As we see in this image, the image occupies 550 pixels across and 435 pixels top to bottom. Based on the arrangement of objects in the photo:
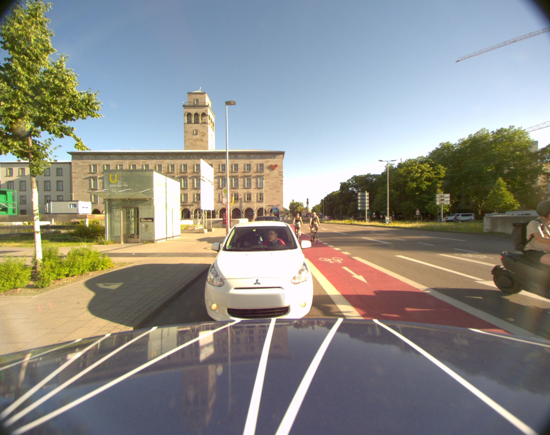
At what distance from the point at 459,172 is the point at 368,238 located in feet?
210

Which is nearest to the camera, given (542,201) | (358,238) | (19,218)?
(358,238)

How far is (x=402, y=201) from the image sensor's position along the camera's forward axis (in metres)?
58.3

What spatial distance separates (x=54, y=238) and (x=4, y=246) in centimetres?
319

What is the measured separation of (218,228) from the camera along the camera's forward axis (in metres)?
27.0

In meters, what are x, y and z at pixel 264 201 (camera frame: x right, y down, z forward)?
(-3.05, -4.59, 56.05)

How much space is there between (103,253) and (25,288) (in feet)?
17.1

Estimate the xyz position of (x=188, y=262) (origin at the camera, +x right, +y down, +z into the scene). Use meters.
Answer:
(-3.10, 1.62, 7.04)

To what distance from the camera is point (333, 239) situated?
14.0 meters

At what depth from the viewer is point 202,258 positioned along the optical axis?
771cm

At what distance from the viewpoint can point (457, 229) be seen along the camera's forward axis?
15.2m

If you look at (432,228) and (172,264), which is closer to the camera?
(172,264)

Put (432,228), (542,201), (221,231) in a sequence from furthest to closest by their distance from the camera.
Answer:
(542,201), (221,231), (432,228)

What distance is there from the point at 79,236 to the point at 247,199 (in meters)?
43.3

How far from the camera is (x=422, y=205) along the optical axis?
5304cm

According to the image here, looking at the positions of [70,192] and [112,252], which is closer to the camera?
[112,252]

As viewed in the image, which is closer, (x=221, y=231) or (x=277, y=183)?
(x=221, y=231)

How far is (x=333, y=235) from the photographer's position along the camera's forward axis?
649 inches

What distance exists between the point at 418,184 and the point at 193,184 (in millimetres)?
59419

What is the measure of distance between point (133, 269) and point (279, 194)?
167 feet

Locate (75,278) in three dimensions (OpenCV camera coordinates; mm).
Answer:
(-4984, 1532, 4886)

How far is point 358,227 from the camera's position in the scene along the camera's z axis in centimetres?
2447

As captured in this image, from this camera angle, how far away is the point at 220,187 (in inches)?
2193
